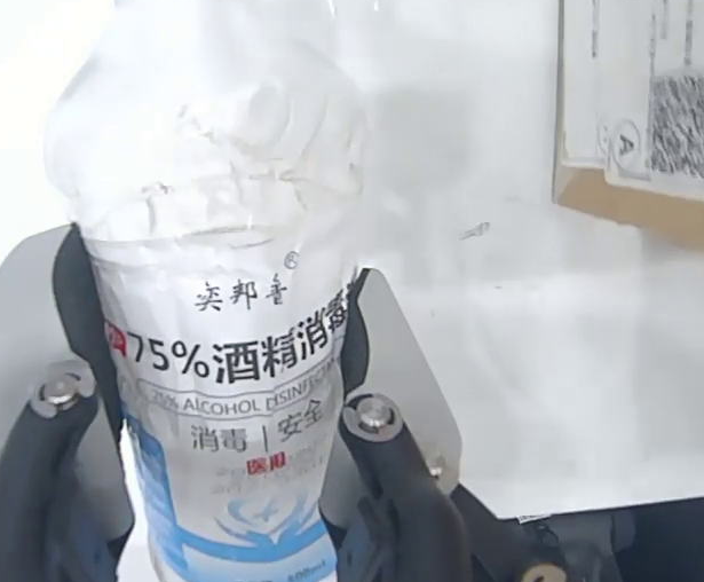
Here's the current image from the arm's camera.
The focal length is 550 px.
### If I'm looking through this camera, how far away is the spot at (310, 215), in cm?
10.1 centimeters

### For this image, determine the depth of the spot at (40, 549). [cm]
6.4 centimeters

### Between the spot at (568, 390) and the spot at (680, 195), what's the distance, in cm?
13.4 centimeters

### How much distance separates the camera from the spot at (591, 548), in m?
0.729 meters

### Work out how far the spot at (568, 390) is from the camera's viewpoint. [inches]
11.0 inches

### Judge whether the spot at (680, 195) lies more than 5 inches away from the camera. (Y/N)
Y

